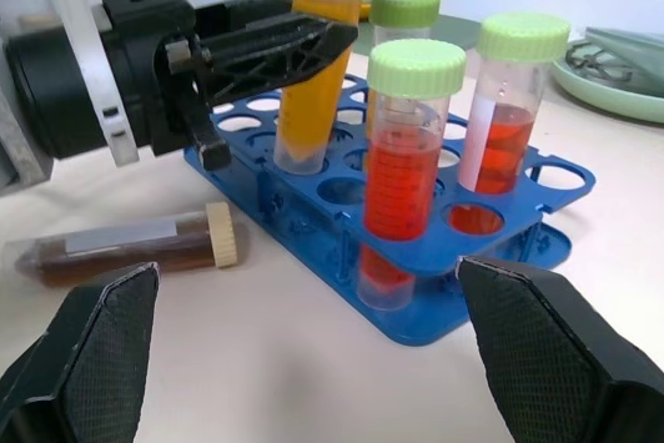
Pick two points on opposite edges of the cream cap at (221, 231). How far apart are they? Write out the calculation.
Physical size ≈ 3.4 cm
Opposite edges: (216, 203), (228, 266)
Apparent size = √((228 - 216)² + (266 - 203)²) = 64 px
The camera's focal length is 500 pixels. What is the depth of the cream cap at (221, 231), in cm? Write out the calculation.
Depth = focal length · physical size / apparent size = 500 · 3.4 / 64 = 26.6 cm
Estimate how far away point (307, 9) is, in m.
0.222
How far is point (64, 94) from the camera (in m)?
0.181
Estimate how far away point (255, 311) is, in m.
0.246
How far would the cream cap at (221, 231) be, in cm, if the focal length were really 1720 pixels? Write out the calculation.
Depth = focal length · physical size / apparent size = 1720 · 3.4 / 64 = 91.4 cm
